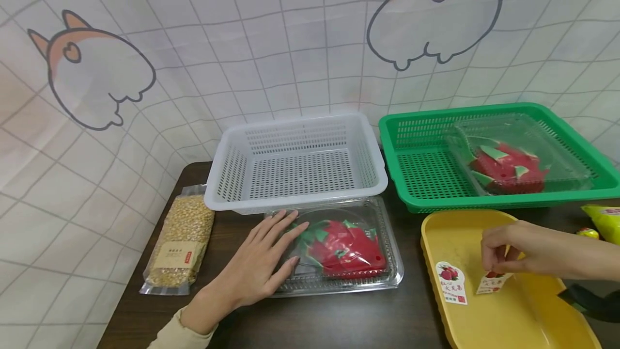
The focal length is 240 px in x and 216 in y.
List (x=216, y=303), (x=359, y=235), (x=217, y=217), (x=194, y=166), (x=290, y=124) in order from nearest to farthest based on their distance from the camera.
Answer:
(x=216, y=303) → (x=359, y=235) → (x=217, y=217) → (x=290, y=124) → (x=194, y=166)

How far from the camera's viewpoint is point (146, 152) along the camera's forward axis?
520 millimetres

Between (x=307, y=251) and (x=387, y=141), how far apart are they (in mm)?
287

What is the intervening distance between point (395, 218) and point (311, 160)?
0.263 m

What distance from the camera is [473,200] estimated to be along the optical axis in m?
0.417

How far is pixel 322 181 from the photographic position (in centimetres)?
57.9

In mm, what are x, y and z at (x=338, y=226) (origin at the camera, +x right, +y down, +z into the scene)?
(47, 96, 403)

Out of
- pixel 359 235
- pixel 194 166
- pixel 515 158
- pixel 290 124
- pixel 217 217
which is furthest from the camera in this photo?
pixel 194 166

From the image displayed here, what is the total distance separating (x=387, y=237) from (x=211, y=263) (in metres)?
0.355

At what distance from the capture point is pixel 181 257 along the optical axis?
0.458 metres

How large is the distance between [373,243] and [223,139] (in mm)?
413

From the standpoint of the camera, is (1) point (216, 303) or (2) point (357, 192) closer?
(1) point (216, 303)

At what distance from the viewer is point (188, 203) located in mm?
541

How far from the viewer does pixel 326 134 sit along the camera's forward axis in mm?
624

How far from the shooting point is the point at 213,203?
1.487 ft

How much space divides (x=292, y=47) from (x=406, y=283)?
0.509m

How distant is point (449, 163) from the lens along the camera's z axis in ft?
1.853

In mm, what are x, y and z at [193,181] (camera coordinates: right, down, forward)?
(-324, 21, 665)

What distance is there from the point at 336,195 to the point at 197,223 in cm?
30.3

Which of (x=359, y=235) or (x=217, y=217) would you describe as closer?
(x=359, y=235)

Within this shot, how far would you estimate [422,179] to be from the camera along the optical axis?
1.788 ft

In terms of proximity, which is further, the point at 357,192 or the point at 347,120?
the point at 347,120

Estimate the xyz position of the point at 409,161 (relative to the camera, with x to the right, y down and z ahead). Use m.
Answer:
(0.240, -0.035, 0.584)
